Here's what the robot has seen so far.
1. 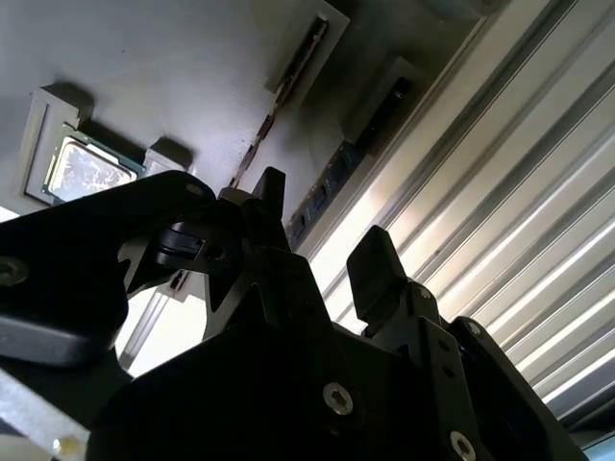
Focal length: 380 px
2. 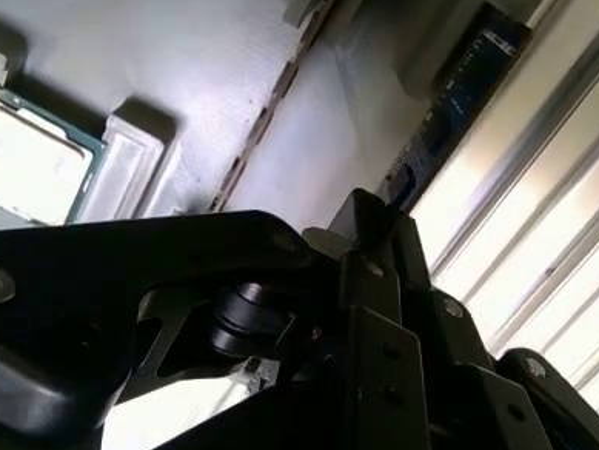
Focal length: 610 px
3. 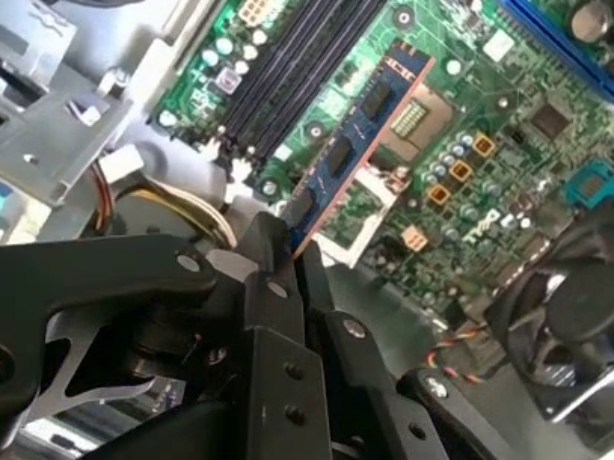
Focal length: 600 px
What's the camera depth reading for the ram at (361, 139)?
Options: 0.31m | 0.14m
0.14m
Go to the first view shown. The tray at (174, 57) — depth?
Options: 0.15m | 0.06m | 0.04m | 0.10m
0.15m
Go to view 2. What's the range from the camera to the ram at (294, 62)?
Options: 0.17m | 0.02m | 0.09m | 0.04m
0.17m
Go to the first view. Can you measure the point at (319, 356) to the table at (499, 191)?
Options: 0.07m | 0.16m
0.16m
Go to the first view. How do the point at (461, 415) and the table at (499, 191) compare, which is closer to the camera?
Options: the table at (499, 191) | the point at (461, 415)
the point at (461, 415)
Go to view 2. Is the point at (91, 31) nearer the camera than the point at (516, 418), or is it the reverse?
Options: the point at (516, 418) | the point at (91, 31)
the point at (516, 418)
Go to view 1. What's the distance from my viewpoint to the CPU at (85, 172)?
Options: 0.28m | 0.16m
0.16m
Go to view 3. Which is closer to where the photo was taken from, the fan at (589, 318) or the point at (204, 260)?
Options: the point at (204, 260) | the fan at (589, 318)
the point at (204, 260)
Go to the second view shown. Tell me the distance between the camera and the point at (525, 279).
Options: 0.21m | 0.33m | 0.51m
0.21m
